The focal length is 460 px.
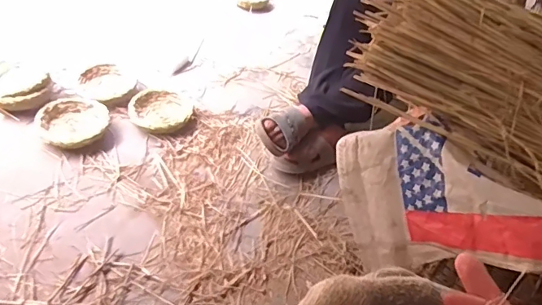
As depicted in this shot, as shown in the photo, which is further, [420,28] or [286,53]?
[286,53]

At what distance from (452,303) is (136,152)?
115.1 cm

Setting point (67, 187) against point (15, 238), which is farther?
point (67, 187)

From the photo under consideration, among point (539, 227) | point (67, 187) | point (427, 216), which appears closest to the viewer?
point (539, 227)

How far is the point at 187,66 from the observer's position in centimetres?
165.6

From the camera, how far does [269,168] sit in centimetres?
132.3

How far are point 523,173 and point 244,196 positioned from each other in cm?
74.6

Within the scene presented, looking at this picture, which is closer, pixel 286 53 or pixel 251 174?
pixel 251 174

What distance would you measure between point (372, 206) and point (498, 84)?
0.26 meters

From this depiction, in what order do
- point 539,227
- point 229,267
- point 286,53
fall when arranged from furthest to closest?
1. point 286,53
2. point 229,267
3. point 539,227

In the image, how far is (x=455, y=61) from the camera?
26.98 inches

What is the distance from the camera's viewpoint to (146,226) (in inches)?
44.14

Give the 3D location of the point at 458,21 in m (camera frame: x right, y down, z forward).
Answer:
(0.280, -0.195, 0.689)

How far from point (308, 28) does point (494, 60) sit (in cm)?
135.5

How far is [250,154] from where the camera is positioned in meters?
1.35

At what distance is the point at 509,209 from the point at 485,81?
0.20m

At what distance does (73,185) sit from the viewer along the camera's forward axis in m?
1.20

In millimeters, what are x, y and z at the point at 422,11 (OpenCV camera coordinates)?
(231, -214, 704)

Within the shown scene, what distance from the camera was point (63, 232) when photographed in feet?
3.57

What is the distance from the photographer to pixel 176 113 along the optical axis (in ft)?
4.56

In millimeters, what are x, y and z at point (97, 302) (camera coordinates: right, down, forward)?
(-363, 313, 963)

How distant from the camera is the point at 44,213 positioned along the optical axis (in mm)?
1123

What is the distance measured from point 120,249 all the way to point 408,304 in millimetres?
924
